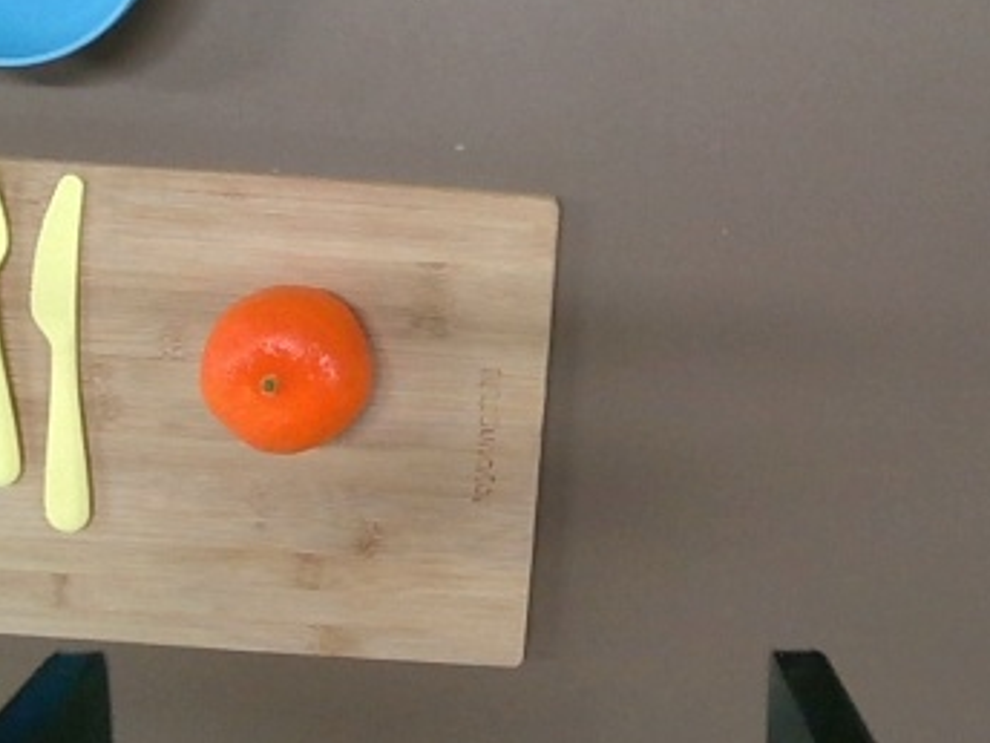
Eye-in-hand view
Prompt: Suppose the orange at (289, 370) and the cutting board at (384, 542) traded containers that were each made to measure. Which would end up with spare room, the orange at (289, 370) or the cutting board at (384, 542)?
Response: the orange

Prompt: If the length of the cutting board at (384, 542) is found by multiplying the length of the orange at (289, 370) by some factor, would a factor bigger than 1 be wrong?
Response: no

